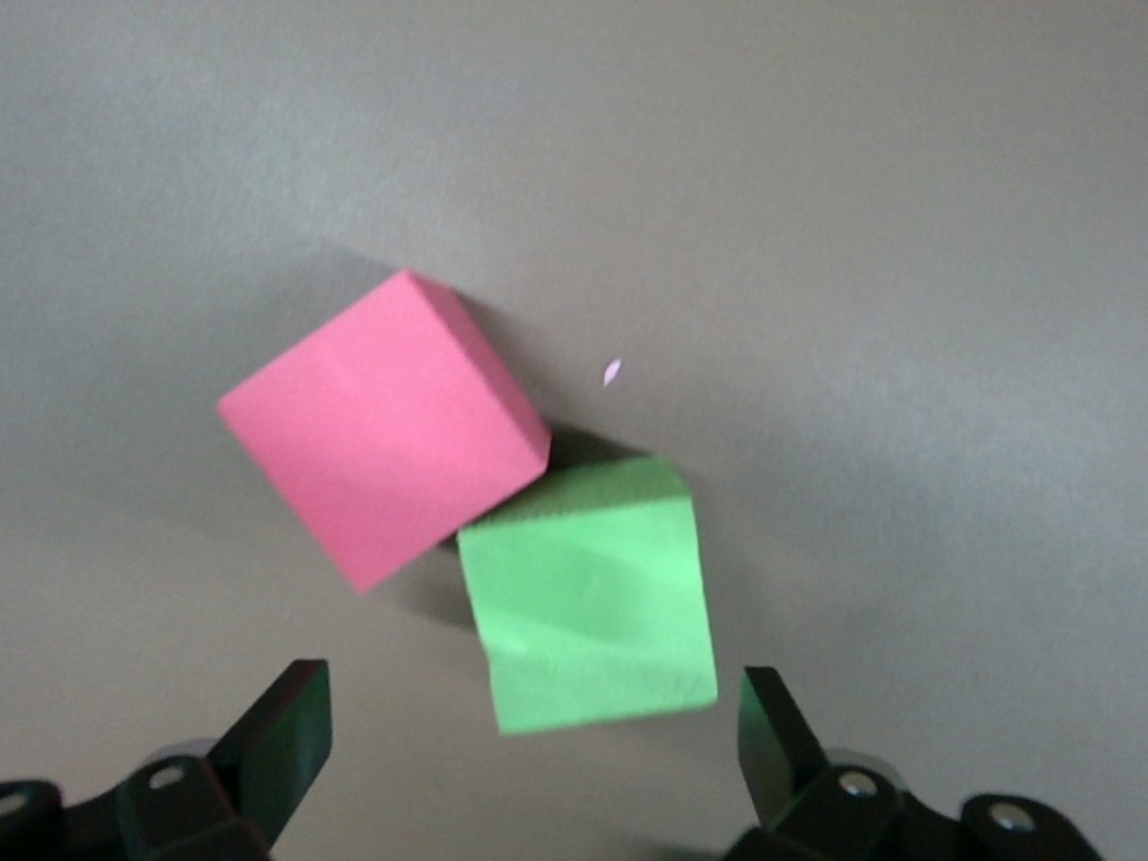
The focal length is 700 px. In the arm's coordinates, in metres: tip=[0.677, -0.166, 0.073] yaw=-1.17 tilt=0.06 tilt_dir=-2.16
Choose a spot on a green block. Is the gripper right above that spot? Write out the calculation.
Green block: at (589, 616)
Spot straight below the gripper: (537, 665)
Offset right in the image ~ 0.013 m
Offset up in the image ~ 0.013 m
Image right, in the arm's axes = (cos(yaw), sin(yaw)) = (cos(-1.17), sin(-1.17)) = (0.390, -0.921)
Image up, in the arm's axes = (-sin(yaw), cos(yaw)) = (0.921, 0.390)
Move = offset right * image right + offset up * image up = 0.013 * (0.390, -0.921) + 0.013 * (0.921, 0.390) = (0.017, -0.007) m
New position = tip + move = (0.677, -0.166) + (0.017, -0.007) = (0.694, -0.173) m
Distance to move = sqrt(0.017**2 + (-0.007)**2) = 0.018 m
Lined up (within 0.02 m)? 0.018 < 0.02, so yes
